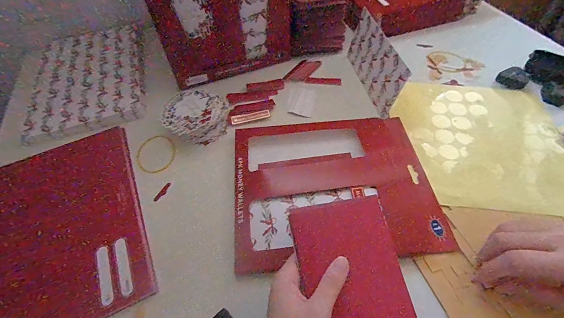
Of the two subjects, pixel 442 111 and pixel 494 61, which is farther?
pixel 494 61

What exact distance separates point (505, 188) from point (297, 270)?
0.27 metres

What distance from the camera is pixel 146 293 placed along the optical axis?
0.942 ft

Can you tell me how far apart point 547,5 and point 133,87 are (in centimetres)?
145.0

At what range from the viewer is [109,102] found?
17.89 inches

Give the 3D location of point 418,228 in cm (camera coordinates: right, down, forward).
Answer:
(15.2, 7.7, 32.2)

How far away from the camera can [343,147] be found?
1.289ft

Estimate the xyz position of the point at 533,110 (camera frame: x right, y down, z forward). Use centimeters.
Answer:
(36.8, -7.0, 42.4)

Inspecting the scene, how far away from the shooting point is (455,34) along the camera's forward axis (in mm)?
549

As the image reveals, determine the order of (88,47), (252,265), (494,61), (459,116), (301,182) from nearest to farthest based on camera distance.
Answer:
(252,265) → (301,182) → (459,116) → (494,61) → (88,47)

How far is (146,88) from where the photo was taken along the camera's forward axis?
480 millimetres

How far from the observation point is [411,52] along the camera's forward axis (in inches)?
20.67

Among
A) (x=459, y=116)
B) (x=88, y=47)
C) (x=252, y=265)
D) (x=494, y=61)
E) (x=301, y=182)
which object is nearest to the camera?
(x=252, y=265)

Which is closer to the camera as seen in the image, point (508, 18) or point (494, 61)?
point (494, 61)

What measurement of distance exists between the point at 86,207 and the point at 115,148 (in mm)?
115

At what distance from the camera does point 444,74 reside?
0.49 meters

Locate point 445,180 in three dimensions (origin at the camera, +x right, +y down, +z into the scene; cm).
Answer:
(20.0, 2.6, 35.5)

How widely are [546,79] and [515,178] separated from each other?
8.33 inches

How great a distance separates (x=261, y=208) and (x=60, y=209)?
8.14 inches

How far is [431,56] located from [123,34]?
57.9 centimetres

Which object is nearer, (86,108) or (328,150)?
(328,150)

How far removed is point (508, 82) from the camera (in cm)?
45.4

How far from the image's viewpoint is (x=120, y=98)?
46.1 cm
